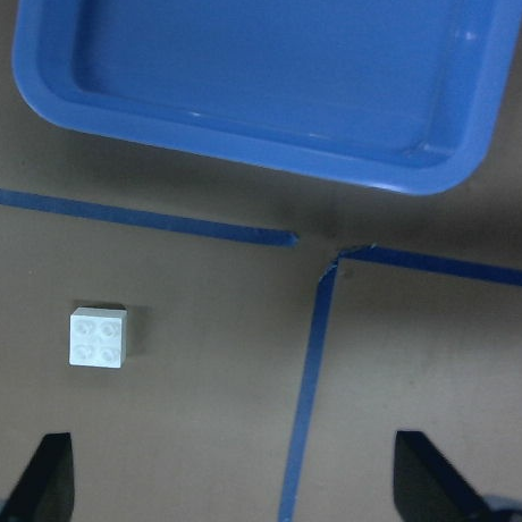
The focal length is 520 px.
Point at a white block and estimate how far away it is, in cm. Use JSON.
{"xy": [97, 337], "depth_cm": 33.2}
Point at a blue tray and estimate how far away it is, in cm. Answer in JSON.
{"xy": [356, 80], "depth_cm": 31.1}
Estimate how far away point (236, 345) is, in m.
0.34
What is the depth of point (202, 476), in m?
0.35
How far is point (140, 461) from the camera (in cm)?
35.6
